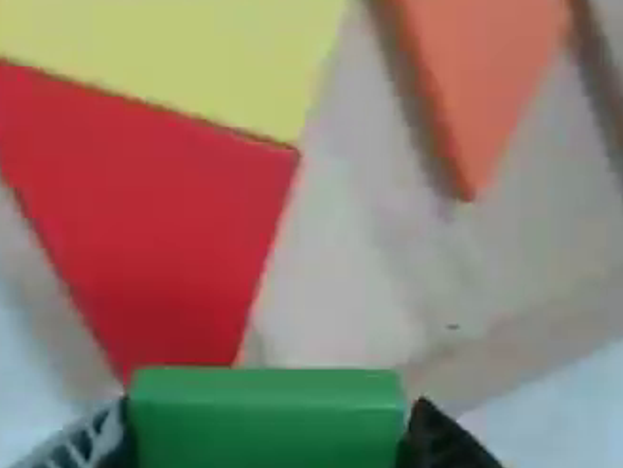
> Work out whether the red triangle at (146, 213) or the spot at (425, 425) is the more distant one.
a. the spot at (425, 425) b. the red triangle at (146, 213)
b. the red triangle at (146, 213)
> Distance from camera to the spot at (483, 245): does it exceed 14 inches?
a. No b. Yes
a. No
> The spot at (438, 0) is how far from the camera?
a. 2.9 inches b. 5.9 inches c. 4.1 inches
b. 5.9 inches
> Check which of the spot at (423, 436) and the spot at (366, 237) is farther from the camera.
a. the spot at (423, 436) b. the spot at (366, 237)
b. the spot at (366, 237)
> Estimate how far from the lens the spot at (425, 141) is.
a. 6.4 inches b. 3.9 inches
a. 6.4 inches
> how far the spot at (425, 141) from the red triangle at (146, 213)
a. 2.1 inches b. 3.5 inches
a. 2.1 inches
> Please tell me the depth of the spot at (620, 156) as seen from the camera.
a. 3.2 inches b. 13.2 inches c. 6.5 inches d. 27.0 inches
c. 6.5 inches
